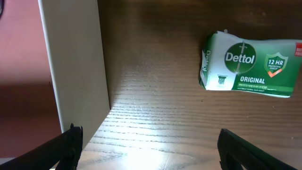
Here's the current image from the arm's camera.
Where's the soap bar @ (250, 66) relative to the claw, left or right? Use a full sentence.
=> With the gripper as reference, the soap bar @ (250, 66) sits to the right.
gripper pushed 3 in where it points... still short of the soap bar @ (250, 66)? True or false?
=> False
